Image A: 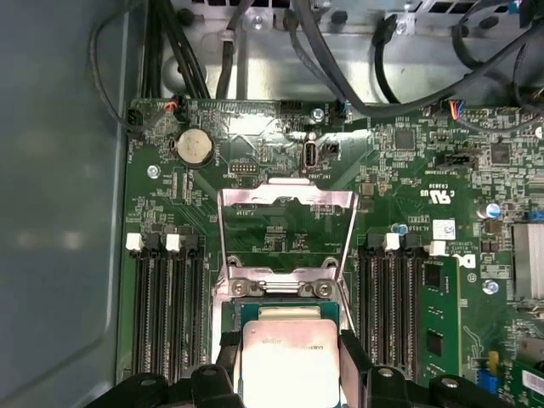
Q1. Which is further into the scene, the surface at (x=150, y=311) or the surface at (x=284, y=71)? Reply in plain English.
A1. Farther: the surface at (x=284, y=71)

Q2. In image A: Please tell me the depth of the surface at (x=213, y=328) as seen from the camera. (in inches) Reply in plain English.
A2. About 7.3 inches.

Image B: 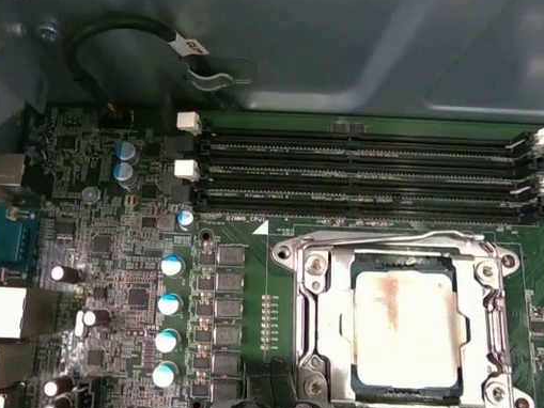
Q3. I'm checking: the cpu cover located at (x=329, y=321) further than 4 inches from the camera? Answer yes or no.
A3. yes

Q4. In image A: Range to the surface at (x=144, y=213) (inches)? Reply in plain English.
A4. Maybe 7.6 inches.

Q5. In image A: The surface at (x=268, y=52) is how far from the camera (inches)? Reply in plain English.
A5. Approximately 8.5 inches.

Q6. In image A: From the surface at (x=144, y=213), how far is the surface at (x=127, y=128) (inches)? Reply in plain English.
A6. About 1.9 inches apart.

